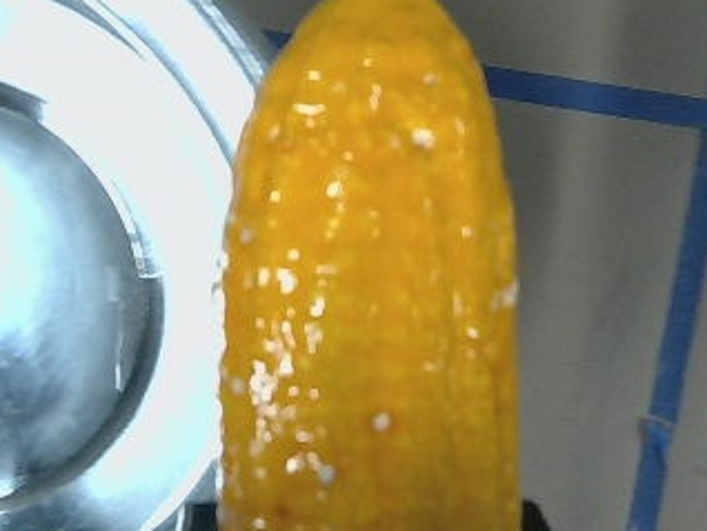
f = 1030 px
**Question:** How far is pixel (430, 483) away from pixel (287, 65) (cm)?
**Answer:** 5.7 centimeters

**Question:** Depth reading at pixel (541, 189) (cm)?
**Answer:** 34.8 centimeters

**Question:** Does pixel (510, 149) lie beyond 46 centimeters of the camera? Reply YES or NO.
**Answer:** NO

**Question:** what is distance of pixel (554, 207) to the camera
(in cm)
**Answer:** 34.9 centimeters

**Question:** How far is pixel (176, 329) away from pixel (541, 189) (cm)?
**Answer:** 13.0 centimeters

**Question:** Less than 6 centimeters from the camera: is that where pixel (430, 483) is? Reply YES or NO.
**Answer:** NO

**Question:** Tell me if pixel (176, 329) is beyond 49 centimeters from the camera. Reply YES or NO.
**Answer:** NO

